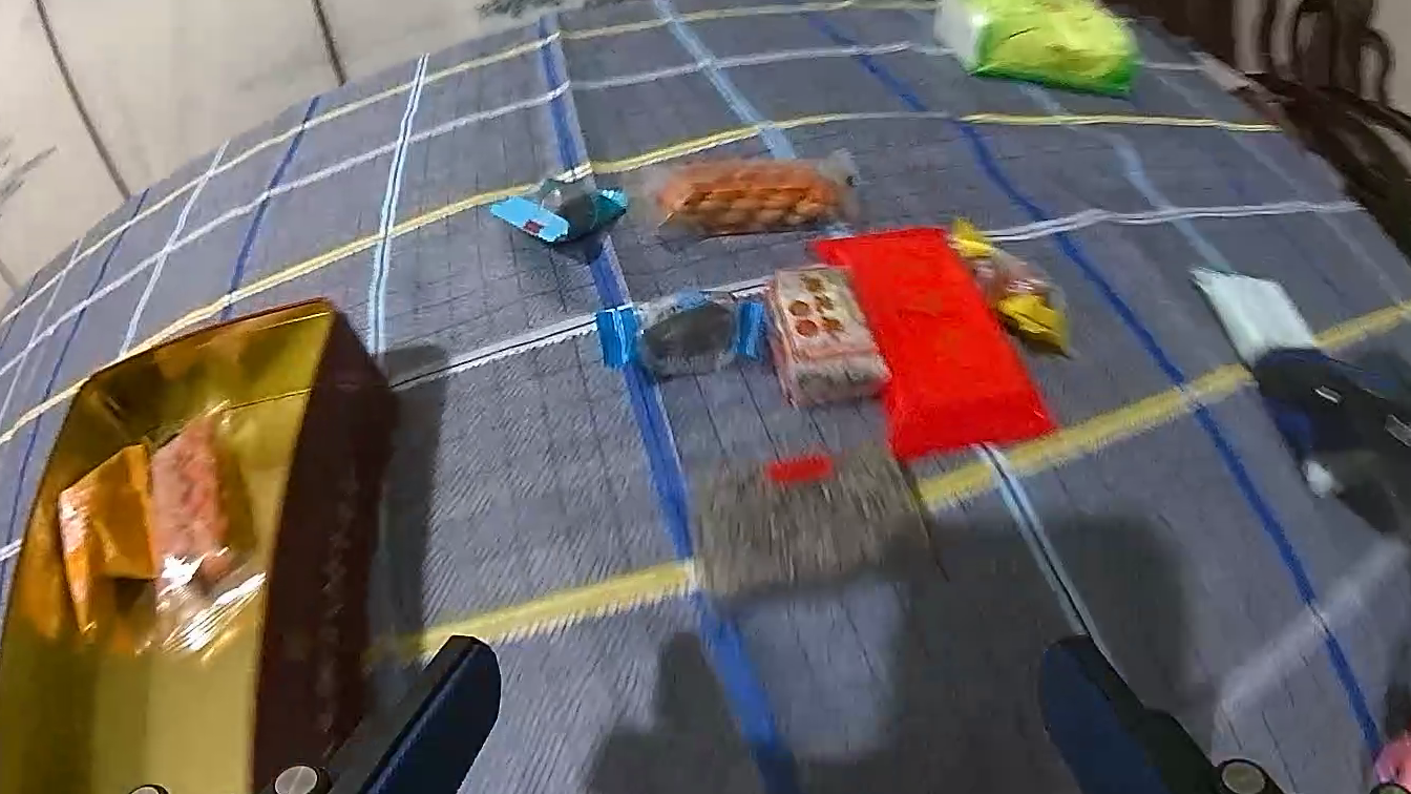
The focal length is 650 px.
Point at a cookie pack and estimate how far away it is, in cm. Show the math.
Pixel: (826, 335)
Edges: (770, 344), (867, 327)
Apparent size = sqrt((867 - 770)^2 + (344 - 327)^2) = 98 px
Physical size ≈ 3.3 cm
Depth = focal length * physical size / apparent size = 650 * 3.3 / 98 = 21.9 cm
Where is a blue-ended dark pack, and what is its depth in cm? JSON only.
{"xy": [681, 339], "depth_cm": 21.8}
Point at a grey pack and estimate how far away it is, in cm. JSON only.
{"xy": [805, 518], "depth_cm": 19.8}
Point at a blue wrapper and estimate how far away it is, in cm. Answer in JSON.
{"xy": [562, 215], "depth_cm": 24.4}
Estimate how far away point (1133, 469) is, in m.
0.209
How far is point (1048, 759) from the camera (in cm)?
15.7
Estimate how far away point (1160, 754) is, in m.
0.068
